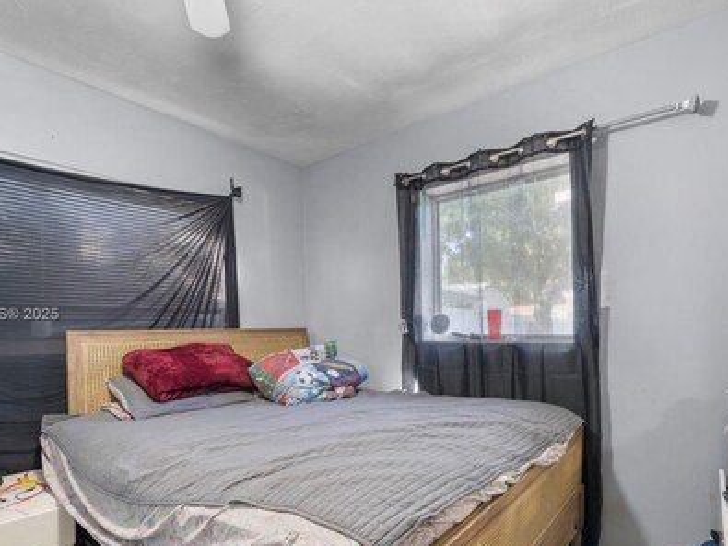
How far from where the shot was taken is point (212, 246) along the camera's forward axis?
2927mm

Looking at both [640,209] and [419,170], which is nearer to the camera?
[640,209]

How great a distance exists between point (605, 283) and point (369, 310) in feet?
5.07

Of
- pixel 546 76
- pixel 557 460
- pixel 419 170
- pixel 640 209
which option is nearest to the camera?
pixel 557 460

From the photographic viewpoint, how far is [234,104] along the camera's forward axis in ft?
8.75

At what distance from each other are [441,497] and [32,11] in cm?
242

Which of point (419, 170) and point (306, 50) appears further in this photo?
point (419, 170)

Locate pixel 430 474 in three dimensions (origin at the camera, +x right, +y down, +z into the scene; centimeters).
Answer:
(17, 51, 101)

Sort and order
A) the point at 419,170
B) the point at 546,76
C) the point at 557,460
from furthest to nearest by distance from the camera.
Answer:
1. the point at 419,170
2. the point at 546,76
3. the point at 557,460

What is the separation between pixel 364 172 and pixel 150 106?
1.31 metres

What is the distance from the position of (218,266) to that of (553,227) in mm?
2085

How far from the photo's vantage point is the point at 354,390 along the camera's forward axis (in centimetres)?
247

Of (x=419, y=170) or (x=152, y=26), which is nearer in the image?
(x=152, y=26)

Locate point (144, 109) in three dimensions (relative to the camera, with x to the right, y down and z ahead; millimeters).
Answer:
(-1244, -926, 2791)

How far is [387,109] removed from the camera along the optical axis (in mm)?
2657

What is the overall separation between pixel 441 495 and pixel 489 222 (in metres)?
1.64

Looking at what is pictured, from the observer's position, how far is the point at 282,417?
1866mm

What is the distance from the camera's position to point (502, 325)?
7.18 ft

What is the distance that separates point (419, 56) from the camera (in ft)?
7.04

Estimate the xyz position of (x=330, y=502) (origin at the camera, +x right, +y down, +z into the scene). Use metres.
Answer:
(-0.07, 0.50, 0.89)

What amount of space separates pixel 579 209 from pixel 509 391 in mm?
969

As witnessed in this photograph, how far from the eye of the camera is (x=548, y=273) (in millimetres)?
2043

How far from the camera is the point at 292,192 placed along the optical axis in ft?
11.5
